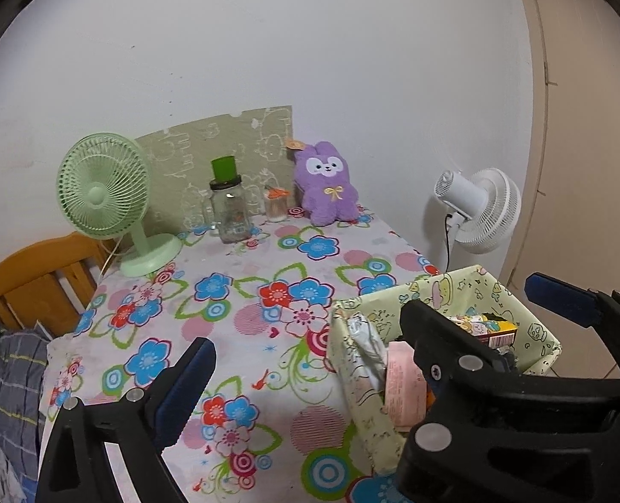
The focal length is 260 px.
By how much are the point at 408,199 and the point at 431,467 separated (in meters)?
0.874

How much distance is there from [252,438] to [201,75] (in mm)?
712

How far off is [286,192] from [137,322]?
1.399 ft

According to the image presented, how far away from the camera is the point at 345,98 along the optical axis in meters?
0.617

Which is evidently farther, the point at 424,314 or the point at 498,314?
the point at 498,314

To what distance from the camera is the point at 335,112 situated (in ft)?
2.072

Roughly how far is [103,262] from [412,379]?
0.782 m

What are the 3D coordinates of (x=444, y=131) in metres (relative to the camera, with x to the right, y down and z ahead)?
(0.445, -0.411, 0.732)

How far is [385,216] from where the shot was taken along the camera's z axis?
2.728 feet

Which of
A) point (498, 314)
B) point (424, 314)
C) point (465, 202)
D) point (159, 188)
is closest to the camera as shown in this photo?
point (424, 314)

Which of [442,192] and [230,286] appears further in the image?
[442,192]

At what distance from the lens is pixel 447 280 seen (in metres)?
0.263

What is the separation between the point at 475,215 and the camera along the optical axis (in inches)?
26.96

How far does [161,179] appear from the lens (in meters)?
0.588

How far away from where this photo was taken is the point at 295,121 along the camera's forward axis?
24.38 inches

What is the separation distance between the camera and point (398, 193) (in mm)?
803

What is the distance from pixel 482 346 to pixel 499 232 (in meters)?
0.725

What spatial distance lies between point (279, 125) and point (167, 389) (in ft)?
2.158

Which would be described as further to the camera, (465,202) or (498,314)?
(465,202)

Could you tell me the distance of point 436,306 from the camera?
0.273 meters

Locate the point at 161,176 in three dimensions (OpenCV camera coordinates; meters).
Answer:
(-0.383, -0.198, 0.585)

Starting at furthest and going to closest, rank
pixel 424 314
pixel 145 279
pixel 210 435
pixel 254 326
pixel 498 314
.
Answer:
pixel 145 279 → pixel 254 326 → pixel 498 314 → pixel 210 435 → pixel 424 314

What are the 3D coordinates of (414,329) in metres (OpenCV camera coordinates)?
(0.041, 0.030, 0.094)
